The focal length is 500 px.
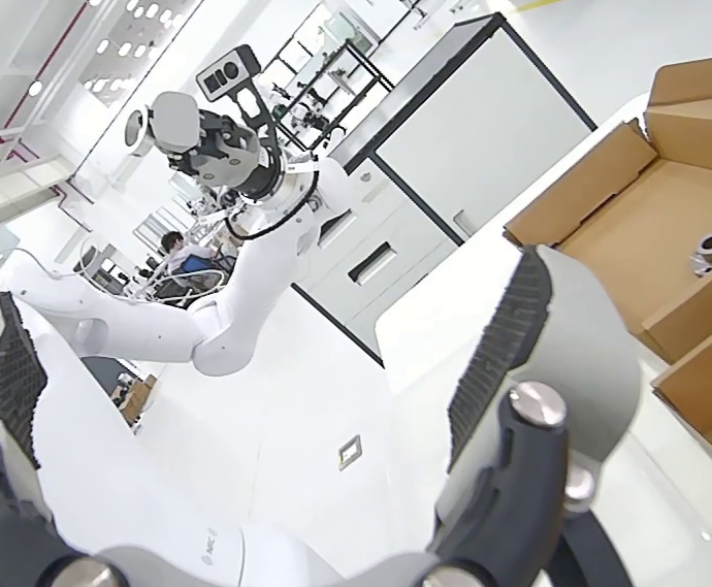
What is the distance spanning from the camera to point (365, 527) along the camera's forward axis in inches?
66.51

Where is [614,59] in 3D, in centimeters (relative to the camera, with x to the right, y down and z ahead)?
(135.3, -123.4, 271.6)

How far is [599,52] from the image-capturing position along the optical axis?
2912mm

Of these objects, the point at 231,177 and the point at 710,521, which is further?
the point at 231,177

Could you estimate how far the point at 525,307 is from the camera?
0.09 m

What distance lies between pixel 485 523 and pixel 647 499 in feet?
1.38

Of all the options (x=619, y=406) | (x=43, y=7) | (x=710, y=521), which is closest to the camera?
(x=619, y=406)

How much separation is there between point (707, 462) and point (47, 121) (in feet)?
21.41

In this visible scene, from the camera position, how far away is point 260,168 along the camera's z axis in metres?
0.51

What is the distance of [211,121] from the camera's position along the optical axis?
448mm

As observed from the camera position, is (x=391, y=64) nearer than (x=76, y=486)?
No

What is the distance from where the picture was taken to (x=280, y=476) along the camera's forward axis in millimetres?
2409

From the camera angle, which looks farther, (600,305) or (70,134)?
(70,134)

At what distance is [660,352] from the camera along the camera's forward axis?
0.46 metres

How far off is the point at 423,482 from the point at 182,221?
5.12 meters

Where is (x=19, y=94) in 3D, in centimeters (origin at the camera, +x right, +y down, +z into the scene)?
(-382.7, -224.1, 493.9)

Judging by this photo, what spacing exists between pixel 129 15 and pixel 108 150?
5.132 feet

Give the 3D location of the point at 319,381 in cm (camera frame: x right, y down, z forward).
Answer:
(-24.1, 49.9, 279.6)

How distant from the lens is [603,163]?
69.7cm

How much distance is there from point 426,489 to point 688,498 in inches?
10.55

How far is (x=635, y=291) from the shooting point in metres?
0.56

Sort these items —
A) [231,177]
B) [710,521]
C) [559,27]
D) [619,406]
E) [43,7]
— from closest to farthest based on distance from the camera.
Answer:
[619,406]
[710,521]
[231,177]
[559,27]
[43,7]

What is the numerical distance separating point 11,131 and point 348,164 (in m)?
5.81
